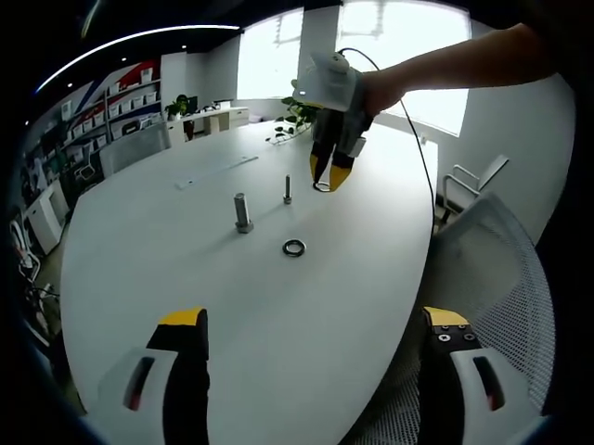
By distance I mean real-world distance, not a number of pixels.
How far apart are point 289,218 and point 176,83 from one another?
5.94m

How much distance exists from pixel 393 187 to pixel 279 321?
47.1 cm

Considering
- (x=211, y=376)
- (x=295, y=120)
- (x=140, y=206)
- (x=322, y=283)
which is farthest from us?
(x=295, y=120)

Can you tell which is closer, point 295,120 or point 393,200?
point 393,200

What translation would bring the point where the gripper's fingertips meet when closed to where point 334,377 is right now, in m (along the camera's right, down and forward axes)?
(0.023, 0.101, 0.043)

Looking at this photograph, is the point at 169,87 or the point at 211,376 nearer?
the point at 211,376

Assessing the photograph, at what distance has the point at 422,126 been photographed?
6.190ft

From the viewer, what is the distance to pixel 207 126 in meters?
3.09

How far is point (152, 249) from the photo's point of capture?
27.3 centimetres

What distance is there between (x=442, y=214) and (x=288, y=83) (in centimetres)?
320.8

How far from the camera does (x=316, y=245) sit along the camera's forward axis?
31.8 cm

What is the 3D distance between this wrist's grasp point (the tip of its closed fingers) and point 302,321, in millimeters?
113

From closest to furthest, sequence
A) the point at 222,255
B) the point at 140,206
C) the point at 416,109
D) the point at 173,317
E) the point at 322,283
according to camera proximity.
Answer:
the point at 173,317 < the point at 322,283 < the point at 222,255 < the point at 140,206 < the point at 416,109

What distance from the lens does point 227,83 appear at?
3.54 metres

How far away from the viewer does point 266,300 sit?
231 mm

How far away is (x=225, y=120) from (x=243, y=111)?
0.38 metres

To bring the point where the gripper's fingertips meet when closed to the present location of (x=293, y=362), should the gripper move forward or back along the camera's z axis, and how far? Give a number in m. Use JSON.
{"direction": "forward", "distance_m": 0.056}

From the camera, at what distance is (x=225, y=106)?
134.82 inches

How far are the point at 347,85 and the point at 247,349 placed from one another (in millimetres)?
319

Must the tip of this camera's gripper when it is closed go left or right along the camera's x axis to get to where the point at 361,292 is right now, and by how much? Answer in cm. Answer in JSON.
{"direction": "right", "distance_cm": 6.8}

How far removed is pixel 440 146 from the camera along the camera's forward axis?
1860 millimetres

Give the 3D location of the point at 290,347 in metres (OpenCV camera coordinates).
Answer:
(-0.020, 0.134, 0.186)

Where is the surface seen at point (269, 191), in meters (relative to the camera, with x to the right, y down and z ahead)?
(-0.092, -0.081, 0.450)

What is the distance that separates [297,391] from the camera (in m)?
0.14

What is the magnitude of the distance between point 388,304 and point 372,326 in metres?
0.04

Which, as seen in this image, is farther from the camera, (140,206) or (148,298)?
(140,206)

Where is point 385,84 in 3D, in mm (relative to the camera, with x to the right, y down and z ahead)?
(102, -188, 196)
